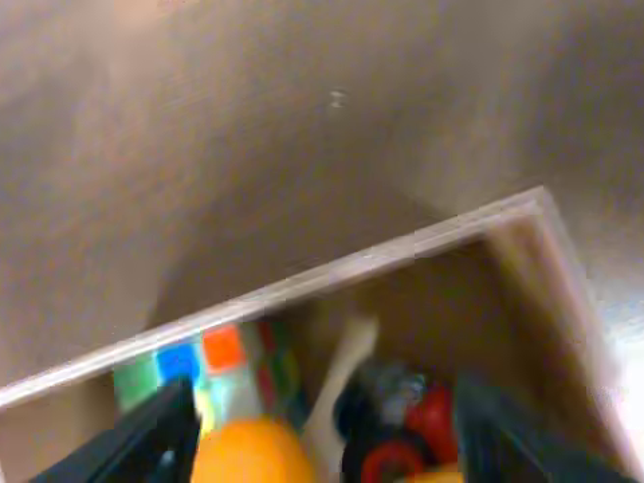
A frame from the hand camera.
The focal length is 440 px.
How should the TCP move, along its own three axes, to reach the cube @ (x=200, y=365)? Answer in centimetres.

5.0 centimetres left, 4.4 centimetres down, 6.0 centimetres forward

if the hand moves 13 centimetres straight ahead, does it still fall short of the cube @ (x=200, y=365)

no

